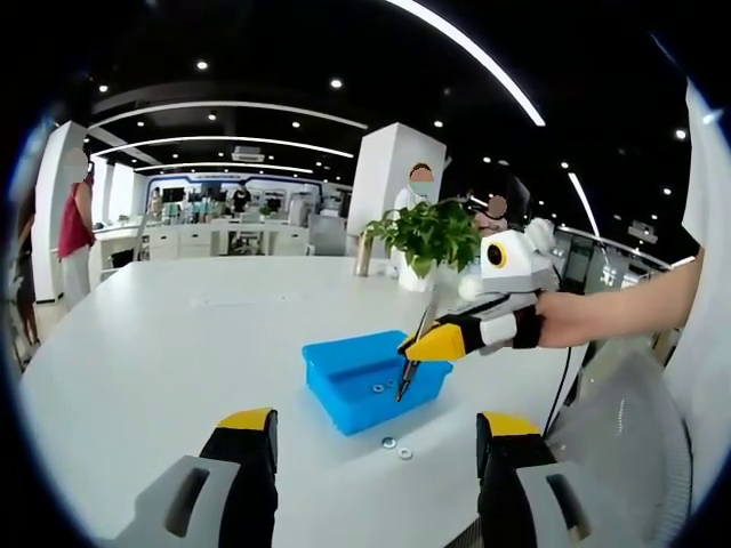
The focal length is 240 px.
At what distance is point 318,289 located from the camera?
2.277ft

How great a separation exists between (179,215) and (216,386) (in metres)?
5.231

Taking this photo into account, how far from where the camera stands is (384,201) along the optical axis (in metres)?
2.814

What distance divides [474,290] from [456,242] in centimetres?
20.0

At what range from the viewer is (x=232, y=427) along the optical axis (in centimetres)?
7.3

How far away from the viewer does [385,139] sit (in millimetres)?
2685

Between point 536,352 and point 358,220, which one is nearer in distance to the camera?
point 536,352

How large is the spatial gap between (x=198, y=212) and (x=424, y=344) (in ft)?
17.326

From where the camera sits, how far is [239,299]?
525 millimetres

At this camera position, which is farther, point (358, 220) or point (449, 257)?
point (358, 220)

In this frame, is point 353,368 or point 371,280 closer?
point 353,368

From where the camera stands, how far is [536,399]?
321 mm

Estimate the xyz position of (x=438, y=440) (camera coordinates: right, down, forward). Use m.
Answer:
(0.068, 0.169, 0.241)

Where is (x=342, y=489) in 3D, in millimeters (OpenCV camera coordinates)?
(-35, 177, 167)

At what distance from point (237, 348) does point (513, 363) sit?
0.523 meters

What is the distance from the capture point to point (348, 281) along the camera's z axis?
0.829m

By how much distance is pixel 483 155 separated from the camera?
10.056 feet
